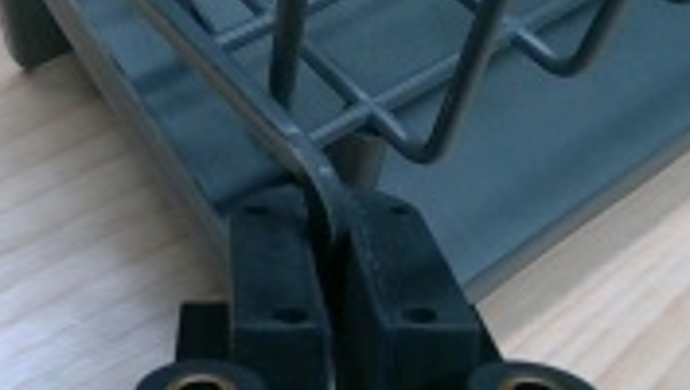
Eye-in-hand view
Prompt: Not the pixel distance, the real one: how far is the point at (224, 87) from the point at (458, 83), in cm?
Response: 2.9 cm

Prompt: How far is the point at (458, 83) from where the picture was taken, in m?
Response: 0.106 m

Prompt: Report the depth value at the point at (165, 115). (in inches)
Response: 5.0 in

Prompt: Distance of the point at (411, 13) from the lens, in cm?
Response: 17.1 cm

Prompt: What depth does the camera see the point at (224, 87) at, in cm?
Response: 9.8 cm

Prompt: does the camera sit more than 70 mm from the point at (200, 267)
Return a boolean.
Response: true

